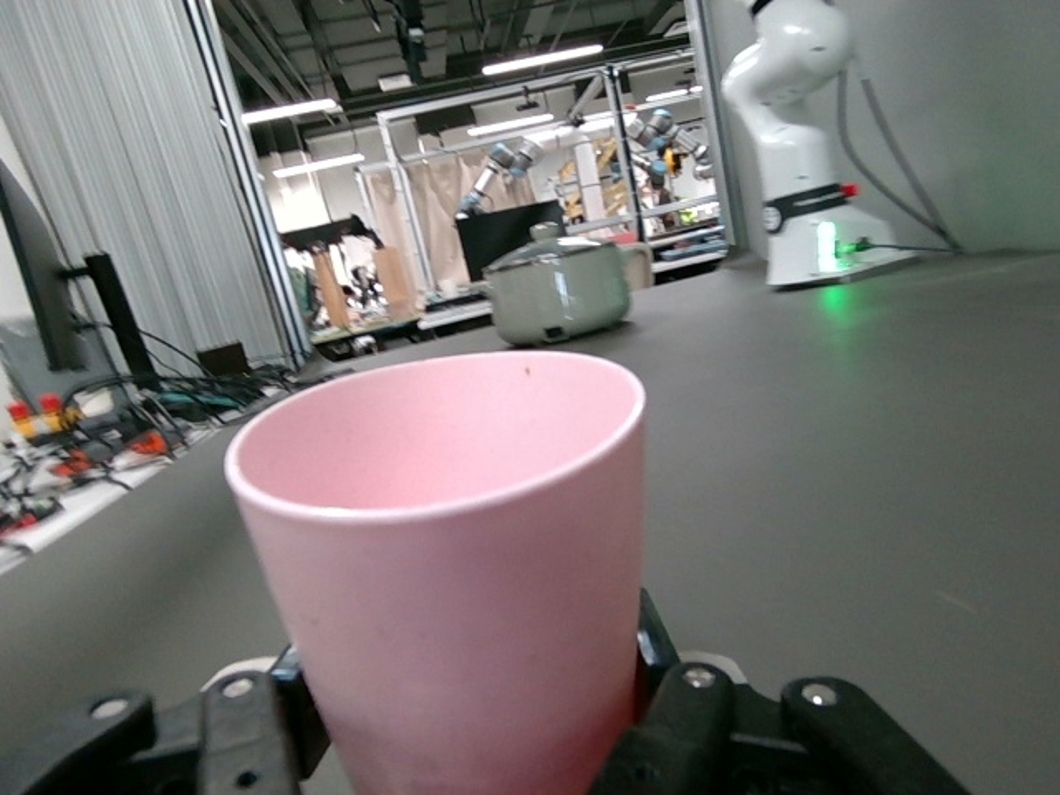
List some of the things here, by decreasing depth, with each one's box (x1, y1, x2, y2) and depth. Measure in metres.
1. green pot with lid: [484, 224, 651, 344], 1.024 m
2. black computer monitor: [0, 161, 84, 371], 0.951 m

